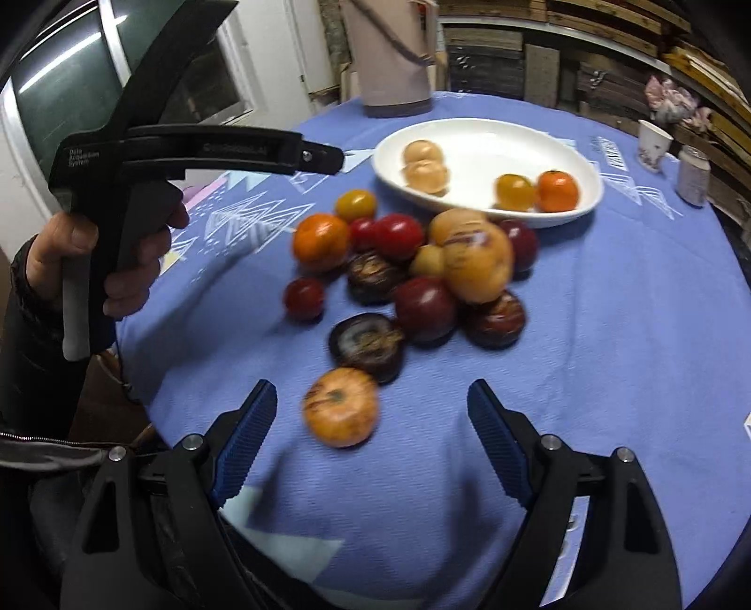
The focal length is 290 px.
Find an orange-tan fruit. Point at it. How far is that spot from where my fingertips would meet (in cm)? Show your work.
Where the fingertips would meet: pixel (373, 388), depth ≈ 12.9 cm
Orange-tan fruit: pixel (341, 406), depth ≈ 13.2 cm
Forward = object depth − fingertip depth = 13.2 − 12.9 = 0.3 cm
Right of the fingertips ≈ -1.6 cm
Down from the fingertips ≈ 1.0 cm
Total distance = √(forward² + right² + down²) = √(0.3² + (-1.6)² + 1.0²) = 1.9 cm
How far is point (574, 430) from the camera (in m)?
0.121
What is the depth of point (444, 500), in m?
0.116
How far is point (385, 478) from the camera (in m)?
0.129
